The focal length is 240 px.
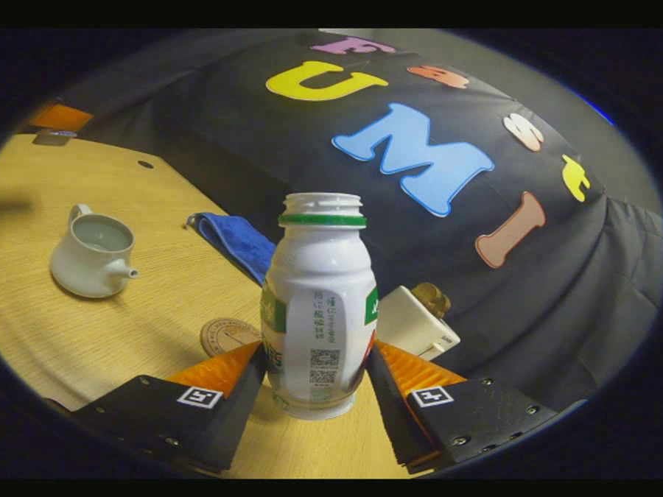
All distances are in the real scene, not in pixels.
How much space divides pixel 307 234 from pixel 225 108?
2.676 ft

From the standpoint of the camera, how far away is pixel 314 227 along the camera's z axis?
0.329ft

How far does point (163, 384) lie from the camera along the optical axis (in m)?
0.062

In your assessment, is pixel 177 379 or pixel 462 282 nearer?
pixel 177 379

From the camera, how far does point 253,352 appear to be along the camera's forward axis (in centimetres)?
11.6

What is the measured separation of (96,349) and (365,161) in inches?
24.42

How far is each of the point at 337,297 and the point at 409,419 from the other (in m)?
0.063

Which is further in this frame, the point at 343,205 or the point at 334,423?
the point at 334,423

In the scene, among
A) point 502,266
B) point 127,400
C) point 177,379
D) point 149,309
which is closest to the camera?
point 127,400

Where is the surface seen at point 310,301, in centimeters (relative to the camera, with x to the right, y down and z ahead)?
(-0.8, 2.4, 9.7)

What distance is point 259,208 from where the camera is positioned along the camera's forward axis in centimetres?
62.2

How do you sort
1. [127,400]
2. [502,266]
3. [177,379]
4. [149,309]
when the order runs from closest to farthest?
[127,400]
[177,379]
[149,309]
[502,266]

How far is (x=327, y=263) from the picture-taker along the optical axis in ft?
0.324

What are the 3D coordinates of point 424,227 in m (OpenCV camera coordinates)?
(0.225, -0.061, 0.555)

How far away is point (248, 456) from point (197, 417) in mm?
116

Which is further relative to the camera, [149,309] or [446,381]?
[149,309]

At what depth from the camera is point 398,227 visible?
0.564 meters

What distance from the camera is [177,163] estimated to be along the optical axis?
64.8 cm

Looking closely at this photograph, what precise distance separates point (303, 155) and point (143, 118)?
0.628 metres

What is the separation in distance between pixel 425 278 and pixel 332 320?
52.4 cm

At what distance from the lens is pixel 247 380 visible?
0.288 feet

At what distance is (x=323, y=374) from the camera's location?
4.08 inches

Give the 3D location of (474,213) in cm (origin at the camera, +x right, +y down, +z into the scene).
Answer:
(36.4, -10.9, 53.4)
